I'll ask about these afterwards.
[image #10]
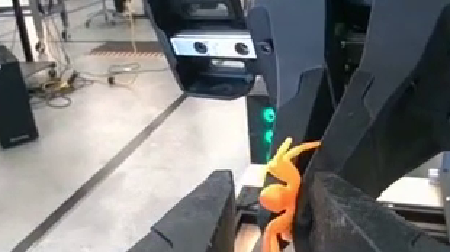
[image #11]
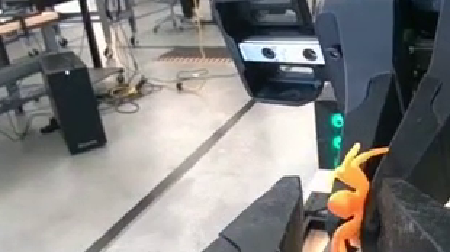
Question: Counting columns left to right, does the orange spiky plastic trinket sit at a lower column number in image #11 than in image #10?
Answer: no

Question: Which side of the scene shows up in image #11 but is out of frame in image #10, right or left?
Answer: left

